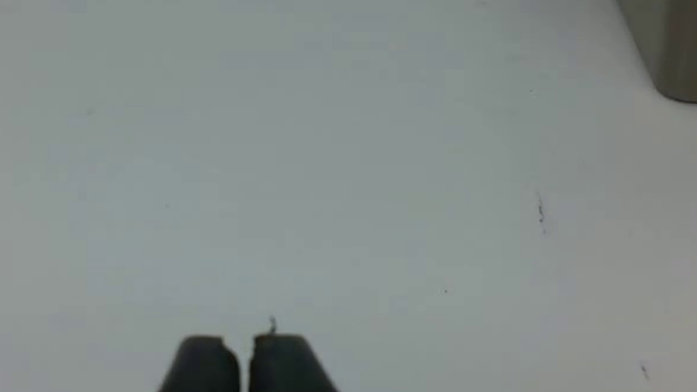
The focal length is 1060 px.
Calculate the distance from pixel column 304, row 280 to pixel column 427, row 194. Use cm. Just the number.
6.3
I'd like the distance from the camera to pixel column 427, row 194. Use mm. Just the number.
374
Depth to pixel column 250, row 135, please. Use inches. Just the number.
15.2
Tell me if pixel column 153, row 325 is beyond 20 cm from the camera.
yes
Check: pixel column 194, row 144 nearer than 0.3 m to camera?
no
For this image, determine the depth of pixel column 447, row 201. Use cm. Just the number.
37.3
